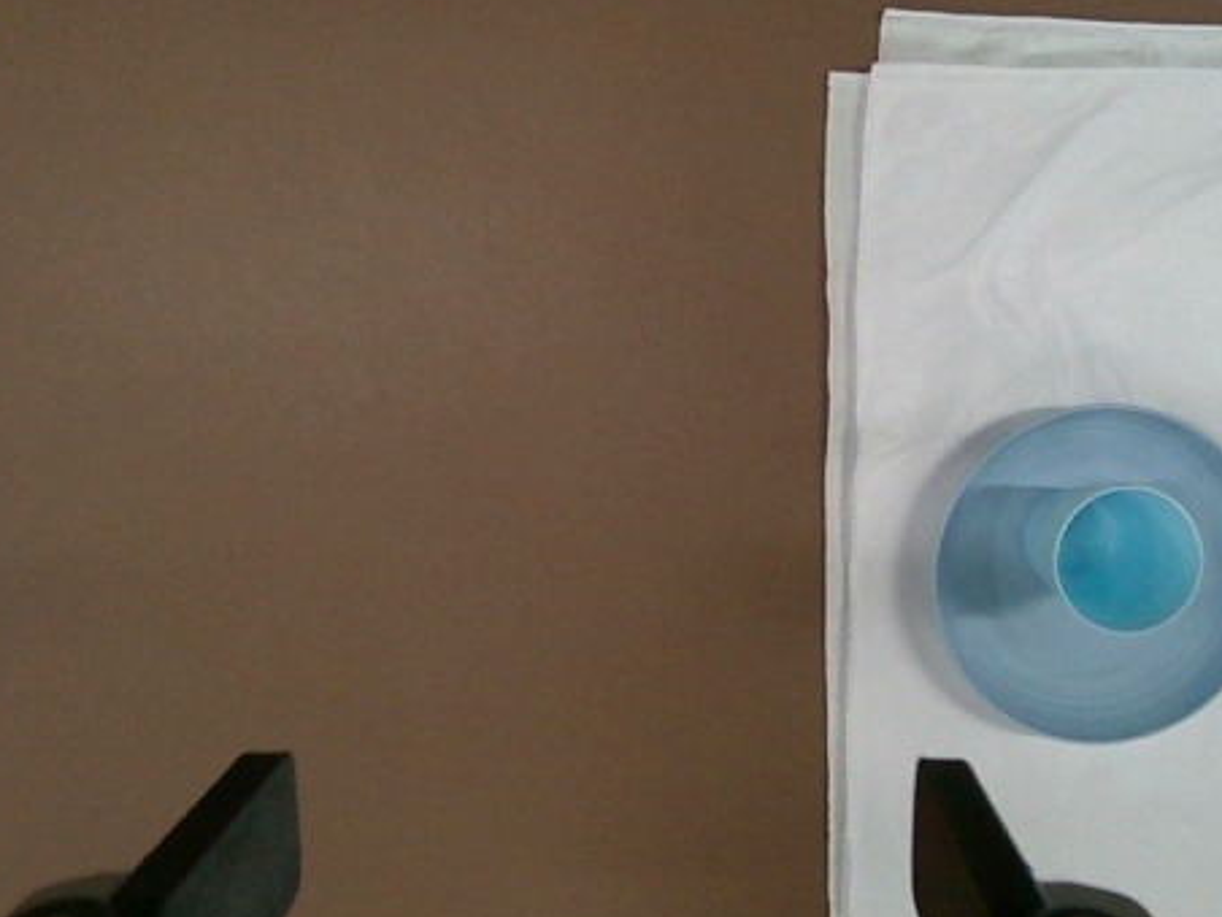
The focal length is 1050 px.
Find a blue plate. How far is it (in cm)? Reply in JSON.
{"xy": [1074, 680], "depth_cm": 61.6}
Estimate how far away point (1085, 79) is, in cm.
59.9
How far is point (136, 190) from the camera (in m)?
0.602
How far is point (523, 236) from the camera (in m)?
0.606
